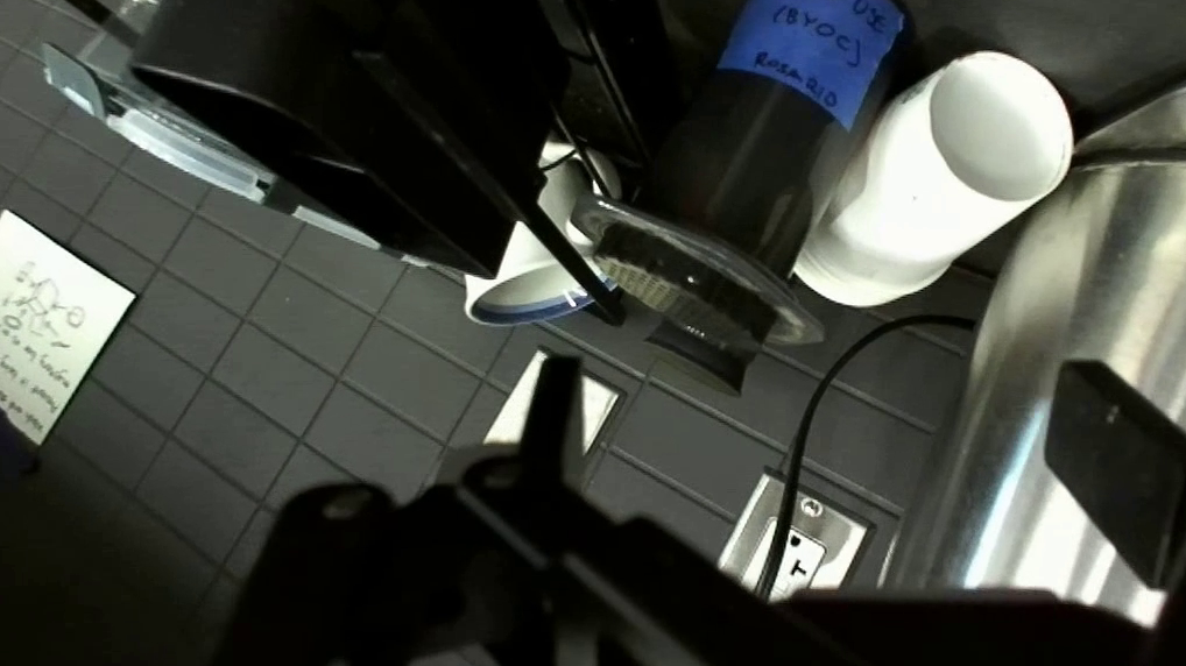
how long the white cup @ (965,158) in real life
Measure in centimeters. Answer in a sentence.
Judging from the image, the white cup @ (965,158) is about 12.4 centimeters long.

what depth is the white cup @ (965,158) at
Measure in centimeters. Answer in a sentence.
The distance between the lens and the white cup @ (965,158) is 28.8 centimeters.

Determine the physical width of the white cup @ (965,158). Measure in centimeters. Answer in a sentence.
To fit around the white cup @ (965,158), the fingers should spread 5.7 centimeters.

